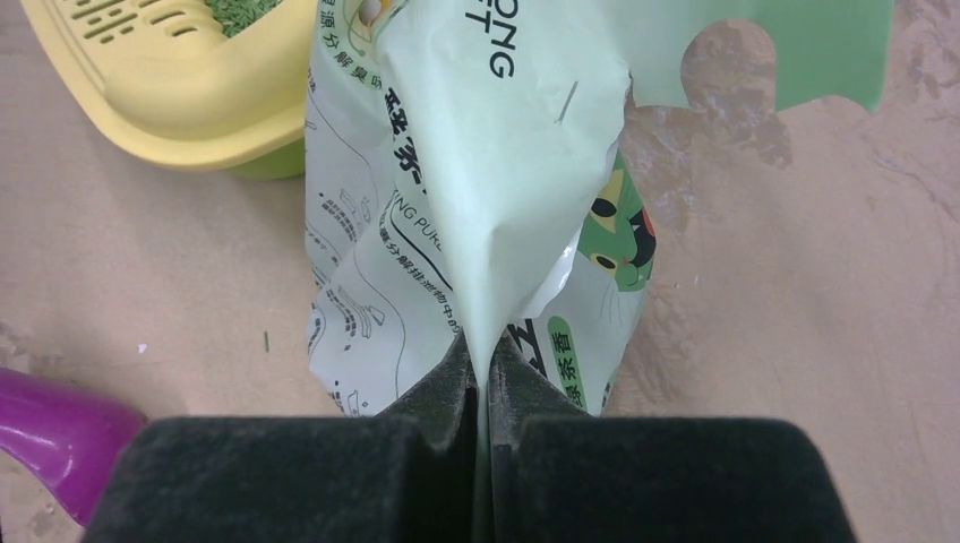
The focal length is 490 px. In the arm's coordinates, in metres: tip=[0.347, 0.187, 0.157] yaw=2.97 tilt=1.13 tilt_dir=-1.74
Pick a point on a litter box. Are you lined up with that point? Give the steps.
Litter box: at (191, 95)
Spot straight below the gripper: (483, 329)
Gap right in the picture ≈ -0.132 m
Gap up in the picture ≈ 0.110 m
Picture right, in the arm's axes = (cos(yaw), sin(yaw)) = (cos(2.97), sin(2.97)) = (-0.985, 0.171)
Picture up, in the arm's axes = (-sin(yaw), cos(yaw)) = (-0.171, -0.985)
Move = gap right * picture right + gap up * picture up = -0.132 * (-0.985, 0.171) + 0.110 * (-0.171, -0.985) = (0.111, -0.131) m
Goal = tip + move = (0.347, 0.187) + (0.111, -0.131) = (0.458, 0.056) m
Distance to move = sqrt(0.111^2 + (-0.131)^2) = 0.172 m
Lined up (within 0.02 m)? 0.172 >= 0.02, so no
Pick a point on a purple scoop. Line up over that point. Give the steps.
Purple scoop: at (68, 429)
Spot straight below the gripper: (483, 329)
Gap right in the picture ≈ -0.209 m
Gap up in the picture ≈ -0.037 m
Picture right, in the arm's axes = (cos(yaw), sin(yaw)) = (cos(2.97), sin(2.97)) = (-0.985, 0.171)
Picture up, in the arm's axes = (-sin(yaw), cos(yaw)) = (-0.171, -0.985)
Move = gap right * picture right + gap up * picture up = -0.209 * (-0.985, 0.171) + (-0.037) * (-0.171, -0.985) = (0.212, 0.001) m
Goal = tip + move = (0.347, 0.187) + (0.212, 0.001) = (0.559, 0.188) m
Distance to move = sqrt(0.212^2 + 0.001^2) = 0.212 m
Lined up before moving (within 0.02 m)? 0.212 >= 0.02, so no
